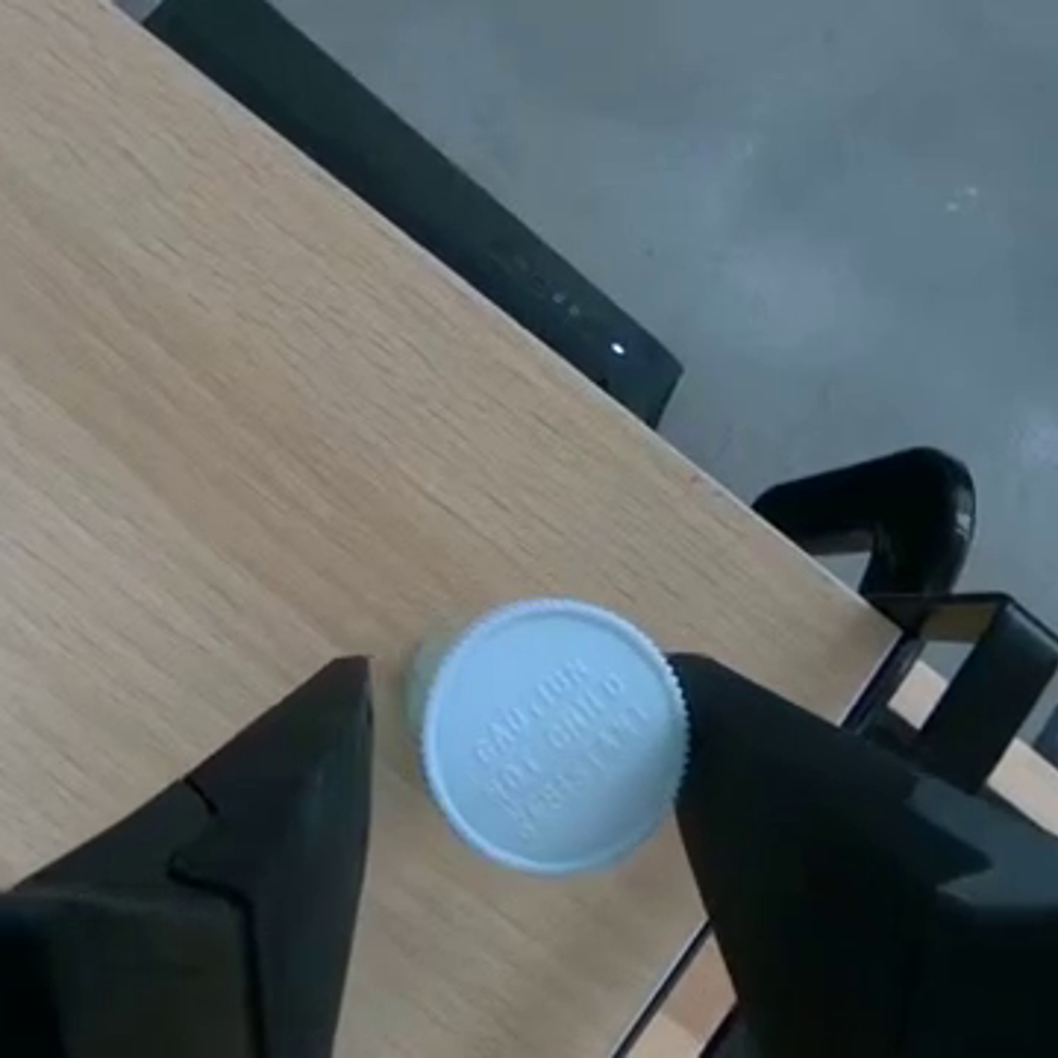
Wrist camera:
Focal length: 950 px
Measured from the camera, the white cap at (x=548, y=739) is 87 mm away.
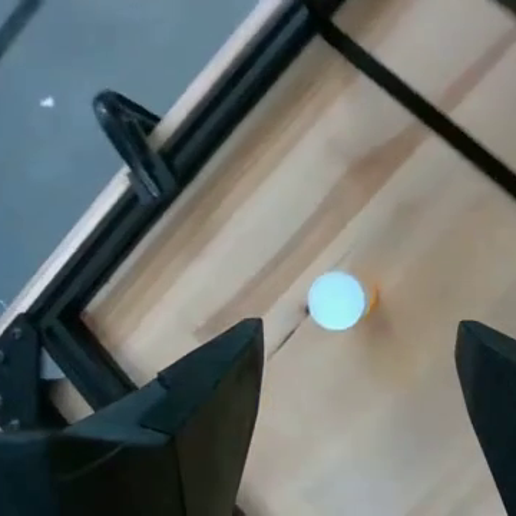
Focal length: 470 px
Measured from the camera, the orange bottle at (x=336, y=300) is 206 mm away.
